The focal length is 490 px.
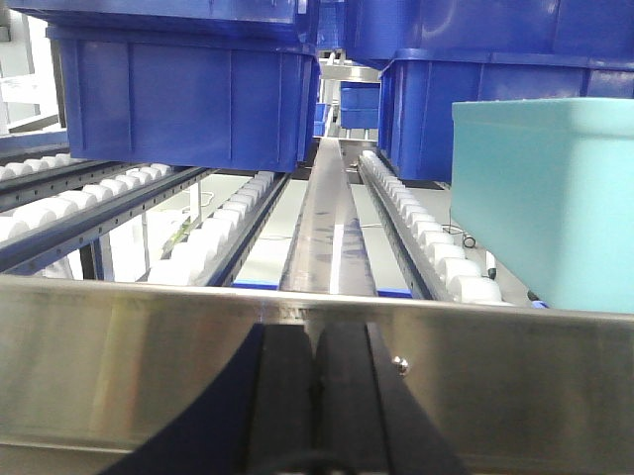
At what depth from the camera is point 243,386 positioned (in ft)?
0.279

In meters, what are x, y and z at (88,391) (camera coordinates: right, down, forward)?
(-0.083, 0.068, 0.190)

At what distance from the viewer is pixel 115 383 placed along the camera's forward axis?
18.9 cm

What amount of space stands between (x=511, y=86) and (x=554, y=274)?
0.439m

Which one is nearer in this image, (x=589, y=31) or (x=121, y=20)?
(x=121, y=20)

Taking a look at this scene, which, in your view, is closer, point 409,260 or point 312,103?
point 409,260

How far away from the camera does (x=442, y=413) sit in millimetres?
191

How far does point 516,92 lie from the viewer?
0.601 metres

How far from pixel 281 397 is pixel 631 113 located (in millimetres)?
201

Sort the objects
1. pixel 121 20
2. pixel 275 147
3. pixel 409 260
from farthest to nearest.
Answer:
pixel 275 147 > pixel 121 20 > pixel 409 260

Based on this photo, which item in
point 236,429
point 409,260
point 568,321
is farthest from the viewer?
point 409,260

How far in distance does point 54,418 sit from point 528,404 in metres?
0.182

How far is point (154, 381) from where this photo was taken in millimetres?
191

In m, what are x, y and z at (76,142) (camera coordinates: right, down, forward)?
(-0.307, -0.100, 0.663)

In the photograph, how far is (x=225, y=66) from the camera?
2.099ft

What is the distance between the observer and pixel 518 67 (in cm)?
63.3

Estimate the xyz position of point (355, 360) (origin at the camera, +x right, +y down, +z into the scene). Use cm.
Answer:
(0.9, 2.7, 9.2)

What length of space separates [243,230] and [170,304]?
0.262 m

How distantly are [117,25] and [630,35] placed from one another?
0.658 metres

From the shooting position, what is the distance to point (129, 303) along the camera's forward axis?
0.634 ft

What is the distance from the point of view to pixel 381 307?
0.198 metres

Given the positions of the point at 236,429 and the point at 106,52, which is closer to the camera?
the point at 236,429

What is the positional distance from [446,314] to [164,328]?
0.111m
